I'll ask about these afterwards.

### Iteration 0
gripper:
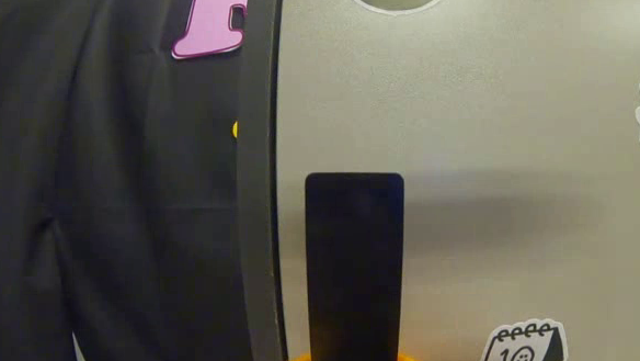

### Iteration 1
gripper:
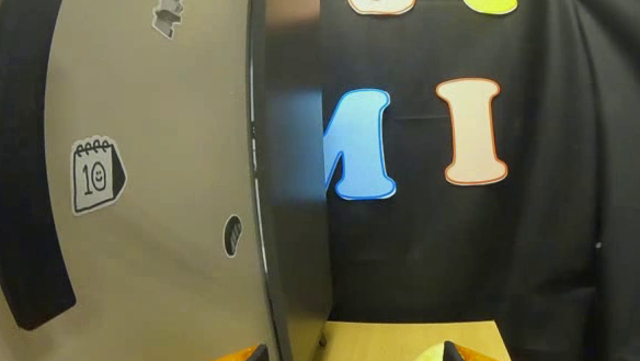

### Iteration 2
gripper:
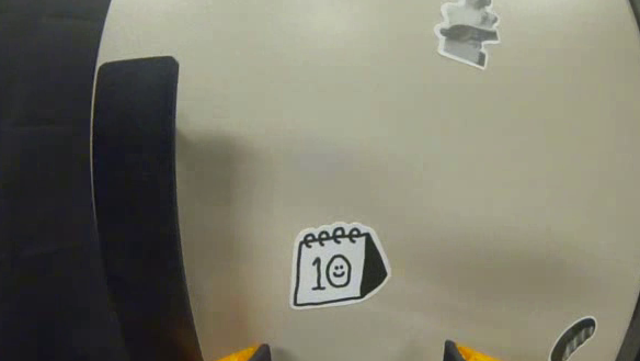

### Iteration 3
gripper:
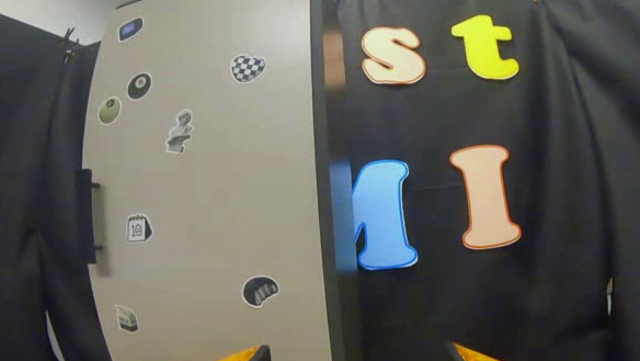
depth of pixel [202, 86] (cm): 46.0
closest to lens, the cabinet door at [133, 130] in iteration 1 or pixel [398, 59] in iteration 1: cabinet door at [133, 130] in iteration 1
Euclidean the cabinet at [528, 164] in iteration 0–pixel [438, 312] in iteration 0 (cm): 7.8
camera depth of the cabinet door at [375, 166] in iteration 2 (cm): 15.7
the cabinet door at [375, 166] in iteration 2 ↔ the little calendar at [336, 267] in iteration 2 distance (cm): 5.5
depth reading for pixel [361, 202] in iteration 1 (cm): 81.8
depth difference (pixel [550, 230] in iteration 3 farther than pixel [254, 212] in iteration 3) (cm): 34.6
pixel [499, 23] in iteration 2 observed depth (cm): 16.4
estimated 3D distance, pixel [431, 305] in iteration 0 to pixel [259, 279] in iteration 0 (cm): 7.3
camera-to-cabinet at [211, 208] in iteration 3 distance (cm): 44.1
